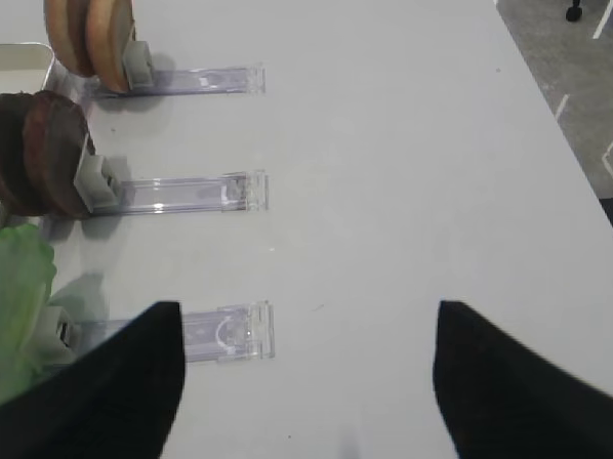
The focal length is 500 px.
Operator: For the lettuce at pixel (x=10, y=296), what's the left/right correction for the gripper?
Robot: Maybe 159 mm to the left.
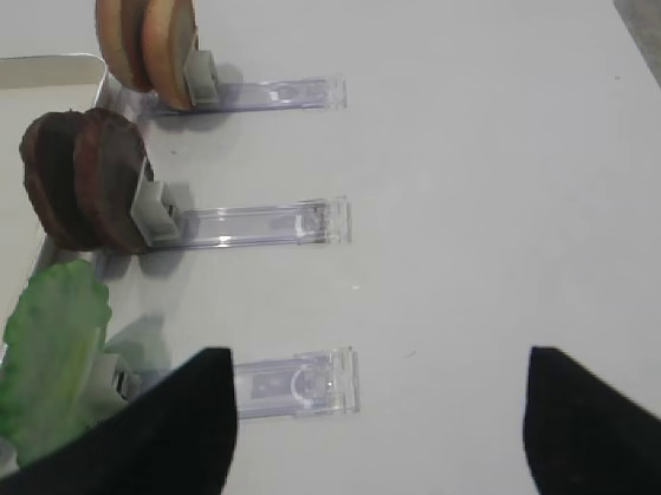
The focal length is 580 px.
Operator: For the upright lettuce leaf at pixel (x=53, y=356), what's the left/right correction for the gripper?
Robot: Maybe 148 mm to the left.
